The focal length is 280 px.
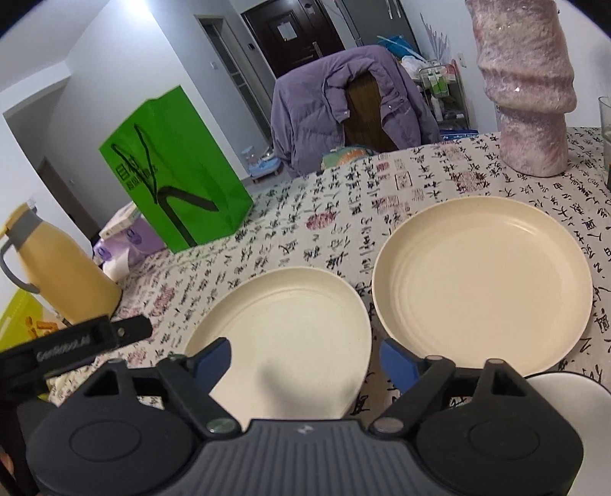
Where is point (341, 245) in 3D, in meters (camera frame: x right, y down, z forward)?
(0.043, -0.037, 0.343)

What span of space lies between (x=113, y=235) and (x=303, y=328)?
0.554 meters

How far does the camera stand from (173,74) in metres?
1.977

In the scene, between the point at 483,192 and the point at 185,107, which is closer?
the point at 483,192

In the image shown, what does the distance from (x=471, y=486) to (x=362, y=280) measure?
0.261 m

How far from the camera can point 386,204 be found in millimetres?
361

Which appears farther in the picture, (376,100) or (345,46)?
(345,46)

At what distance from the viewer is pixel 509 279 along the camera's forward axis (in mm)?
211

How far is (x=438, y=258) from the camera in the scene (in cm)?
26.2

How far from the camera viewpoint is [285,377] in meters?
0.247

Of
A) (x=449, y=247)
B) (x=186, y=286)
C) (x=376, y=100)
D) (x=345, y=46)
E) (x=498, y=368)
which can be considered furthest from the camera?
(x=345, y=46)

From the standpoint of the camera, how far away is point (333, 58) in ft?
2.625

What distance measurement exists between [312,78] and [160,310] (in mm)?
922

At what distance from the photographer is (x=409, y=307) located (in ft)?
0.788

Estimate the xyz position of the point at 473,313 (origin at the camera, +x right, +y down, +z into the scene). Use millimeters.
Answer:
(142, 32, 209)

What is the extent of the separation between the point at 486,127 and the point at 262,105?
10.441ft

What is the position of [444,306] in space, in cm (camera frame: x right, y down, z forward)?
(12.1, 2.7, 22.6)

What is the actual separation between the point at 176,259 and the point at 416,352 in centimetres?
48.2

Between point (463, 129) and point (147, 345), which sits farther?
point (463, 129)

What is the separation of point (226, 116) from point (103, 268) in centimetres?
257.3

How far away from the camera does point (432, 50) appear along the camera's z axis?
1.496m

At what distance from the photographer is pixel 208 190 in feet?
1.422

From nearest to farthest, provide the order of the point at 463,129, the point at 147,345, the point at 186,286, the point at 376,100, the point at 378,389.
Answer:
the point at 378,389
the point at 147,345
the point at 186,286
the point at 376,100
the point at 463,129
